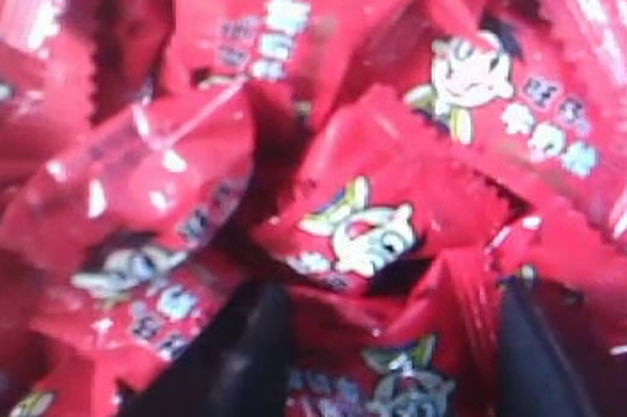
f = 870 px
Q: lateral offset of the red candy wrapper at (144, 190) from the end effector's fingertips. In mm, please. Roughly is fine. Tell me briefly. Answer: Probably 30 mm to the left.
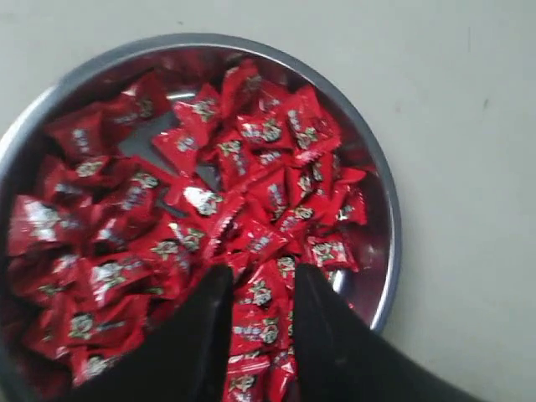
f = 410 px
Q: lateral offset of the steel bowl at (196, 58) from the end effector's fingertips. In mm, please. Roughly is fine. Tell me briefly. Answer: Probably 39 mm to the left.
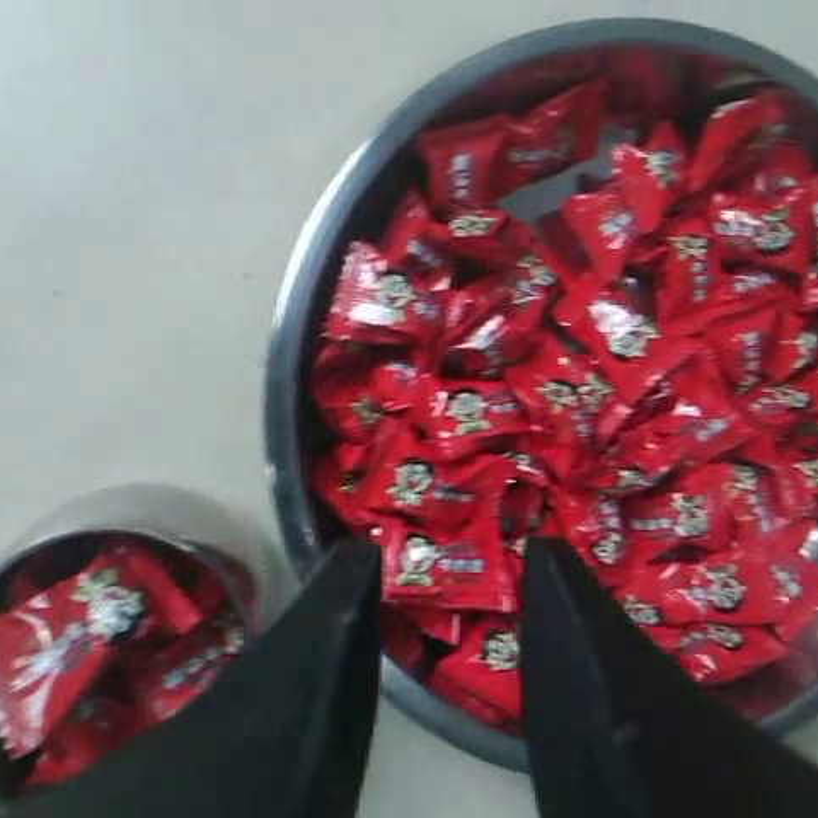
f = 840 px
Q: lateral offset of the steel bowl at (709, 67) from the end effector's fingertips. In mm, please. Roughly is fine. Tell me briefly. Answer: Probably 84 mm to the right.
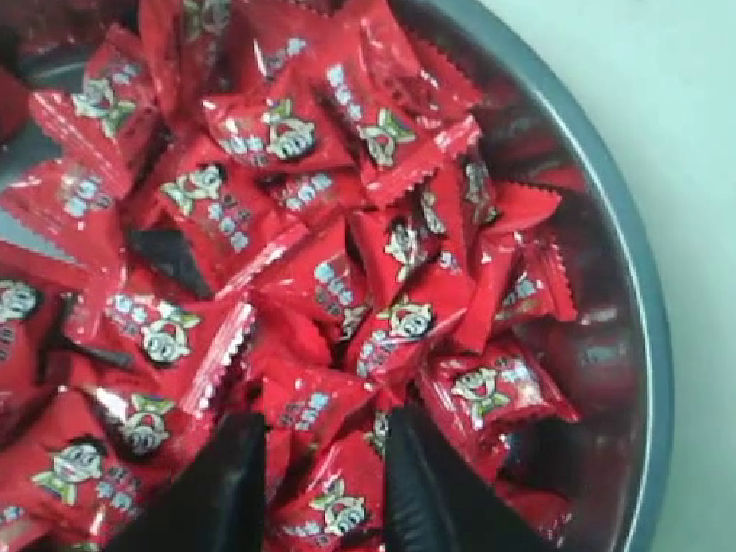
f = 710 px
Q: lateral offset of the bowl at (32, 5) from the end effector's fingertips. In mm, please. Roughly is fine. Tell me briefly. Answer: Probably 67 mm to the left.
